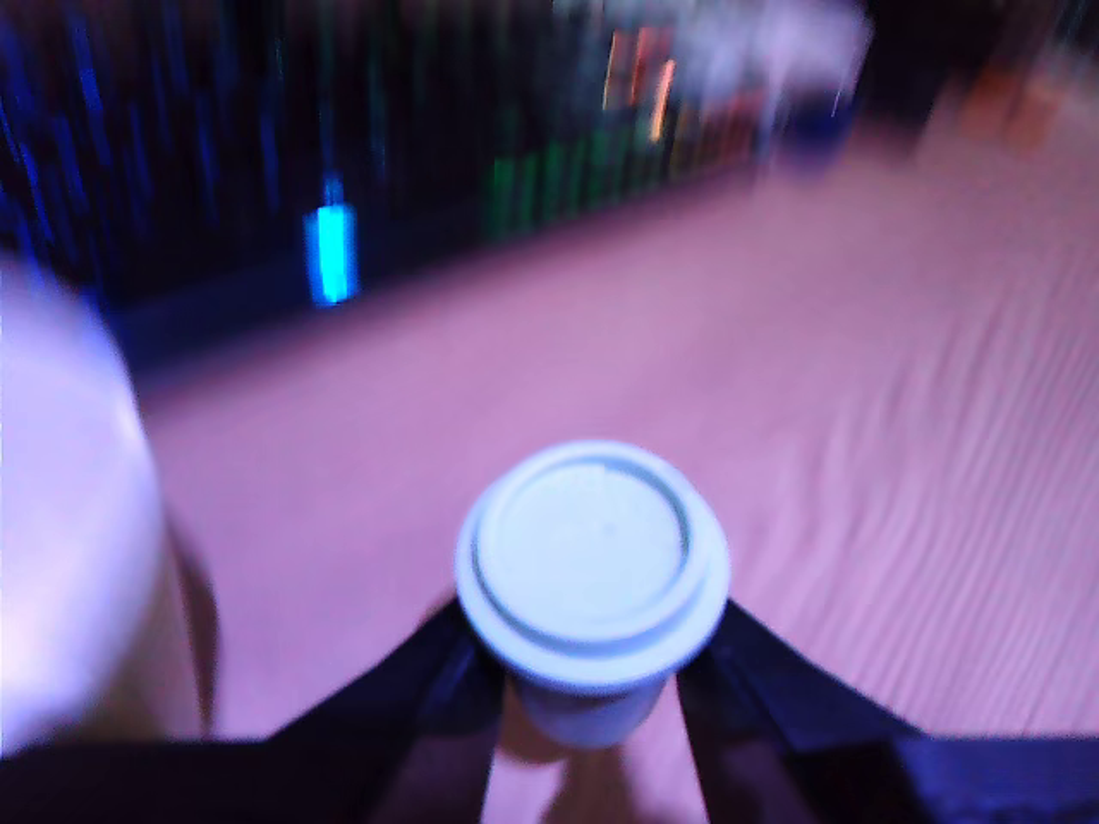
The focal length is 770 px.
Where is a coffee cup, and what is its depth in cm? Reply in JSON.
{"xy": [593, 570], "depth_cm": 9.5}
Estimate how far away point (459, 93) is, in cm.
26.7
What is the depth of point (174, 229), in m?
0.194
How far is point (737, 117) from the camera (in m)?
0.338
